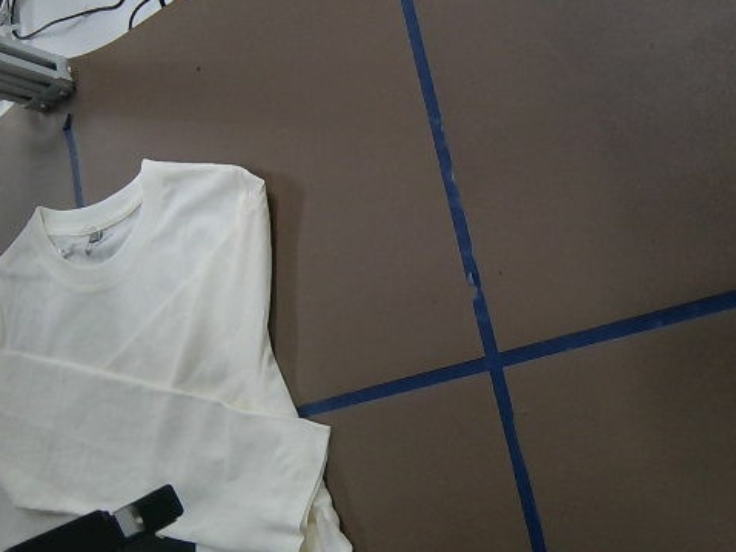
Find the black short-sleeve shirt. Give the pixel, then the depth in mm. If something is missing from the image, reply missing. missing
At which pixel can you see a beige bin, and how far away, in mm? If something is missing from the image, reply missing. missing
